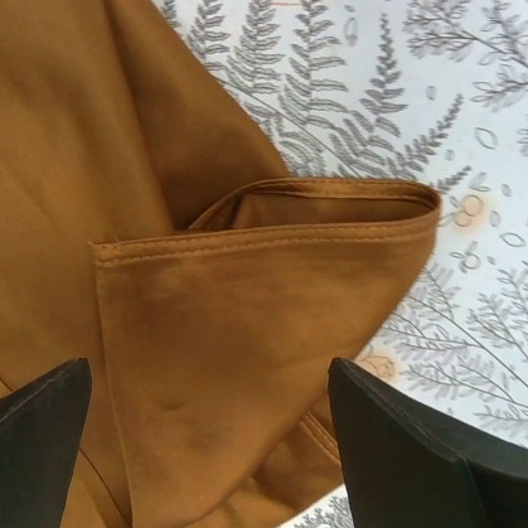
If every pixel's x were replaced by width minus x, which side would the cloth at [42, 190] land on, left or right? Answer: right
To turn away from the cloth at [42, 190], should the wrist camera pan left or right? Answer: right
